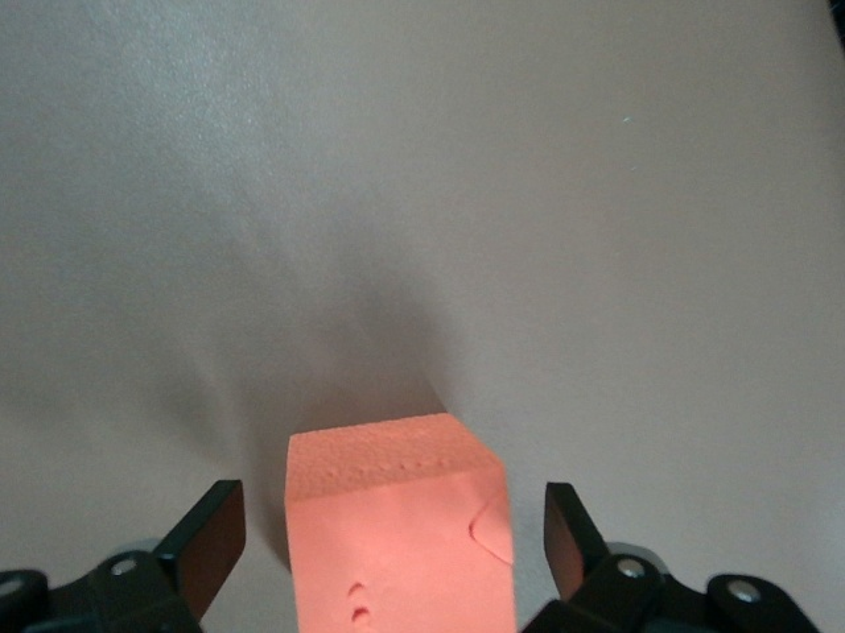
Input: how much left or right till im lined up with the orange block
Output: right: 0.3 centimetres
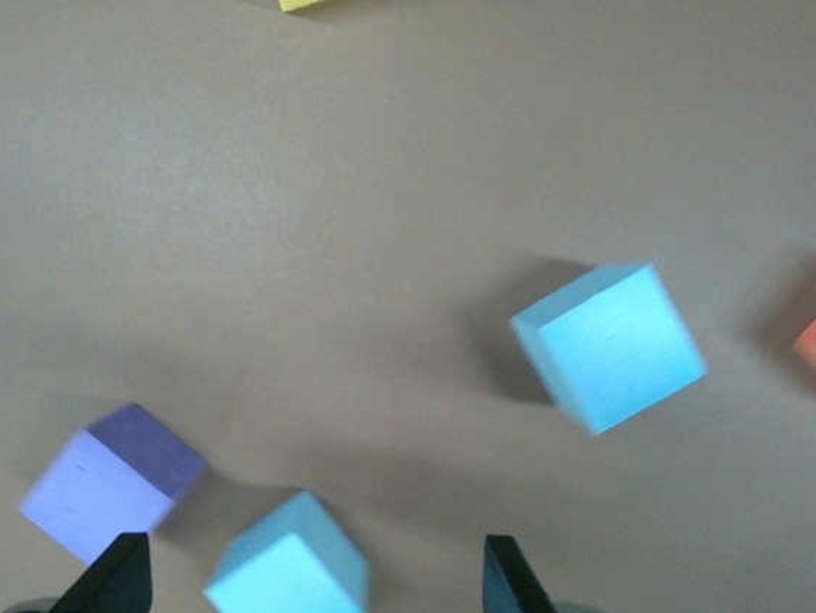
Input: how much left or right till im lined up with the light blue block at pixel 287,585
Output: left: 2.4 centimetres
